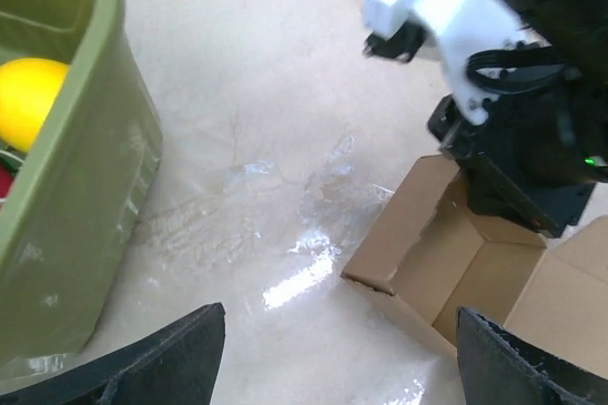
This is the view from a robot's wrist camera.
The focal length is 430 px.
The box located at (595, 300): left or right of the hand? Right, I think.
Ignoring left-right and up-down, how far ahead of the fingers along the gripper's pointing direction is the lemon located at (30, 80)? 17.2 centimeters.
Determine the left-right offset of the lemon located at (30, 80) from the fingertips. Something like 19.6 centimeters left.
